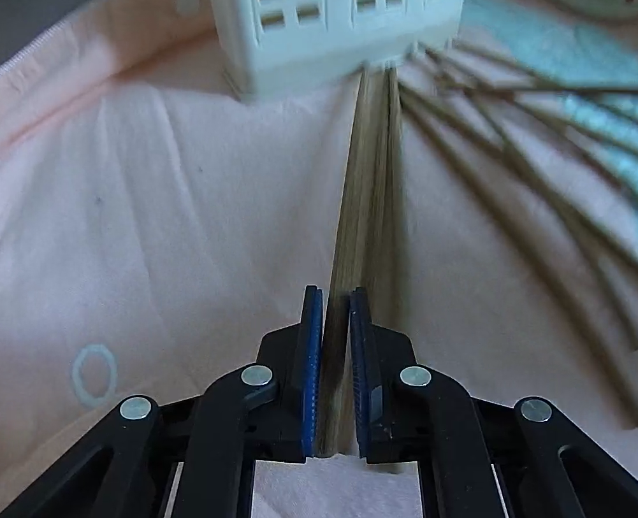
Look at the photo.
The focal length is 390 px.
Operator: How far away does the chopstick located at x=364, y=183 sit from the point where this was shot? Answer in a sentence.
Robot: The chopstick located at x=364, y=183 appears at a camera distance of 7.4 inches.
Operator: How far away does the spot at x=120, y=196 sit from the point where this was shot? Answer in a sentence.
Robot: The spot at x=120, y=196 appears at a camera distance of 7.6 inches.
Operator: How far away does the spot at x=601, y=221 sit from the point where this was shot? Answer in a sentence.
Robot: The spot at x=601, y=221 appears at a camera distance of 6.7 inches.
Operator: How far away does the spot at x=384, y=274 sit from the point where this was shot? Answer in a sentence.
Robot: The spot at x=384, y=274 appears at a camera distance of 6.5 inches.
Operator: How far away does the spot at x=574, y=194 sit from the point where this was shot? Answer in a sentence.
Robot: The spot at x=574, y=194 appears at a camera distance of 7.1 inches.
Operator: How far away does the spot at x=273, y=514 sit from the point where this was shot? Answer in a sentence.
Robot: The spot at x=273, y=514 appears at a camera distance of 4.6 inches.
